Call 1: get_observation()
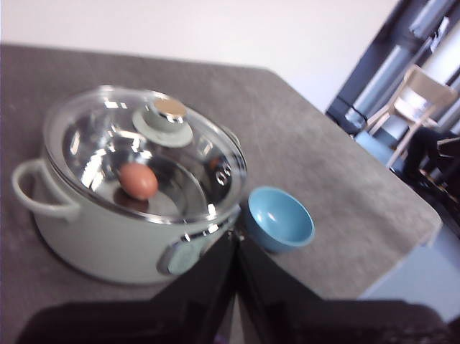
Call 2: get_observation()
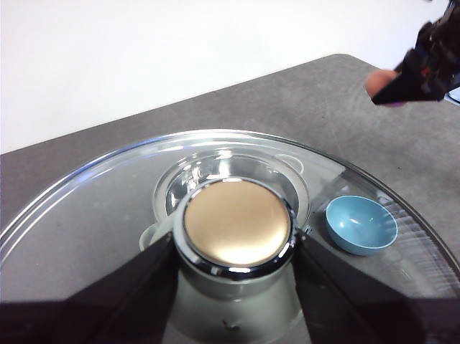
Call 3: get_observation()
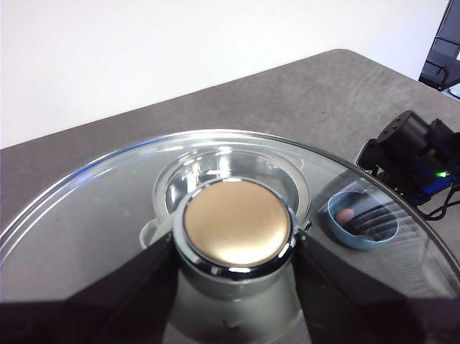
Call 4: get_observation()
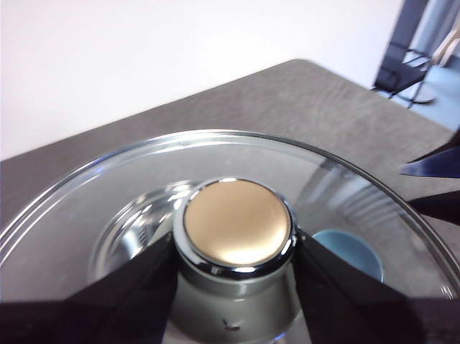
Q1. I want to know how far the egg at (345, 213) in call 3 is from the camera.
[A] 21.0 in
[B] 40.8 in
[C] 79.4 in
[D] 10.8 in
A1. A

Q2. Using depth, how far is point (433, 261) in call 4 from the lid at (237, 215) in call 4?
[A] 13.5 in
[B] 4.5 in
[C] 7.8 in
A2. B

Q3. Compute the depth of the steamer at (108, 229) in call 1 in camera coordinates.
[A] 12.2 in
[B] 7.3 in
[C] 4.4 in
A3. A

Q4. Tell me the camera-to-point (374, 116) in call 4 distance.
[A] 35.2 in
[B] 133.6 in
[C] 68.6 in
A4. A

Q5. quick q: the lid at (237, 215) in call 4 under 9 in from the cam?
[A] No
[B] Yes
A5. B

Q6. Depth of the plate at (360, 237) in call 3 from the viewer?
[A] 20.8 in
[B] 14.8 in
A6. A

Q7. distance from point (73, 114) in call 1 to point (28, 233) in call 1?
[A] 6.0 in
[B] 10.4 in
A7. A

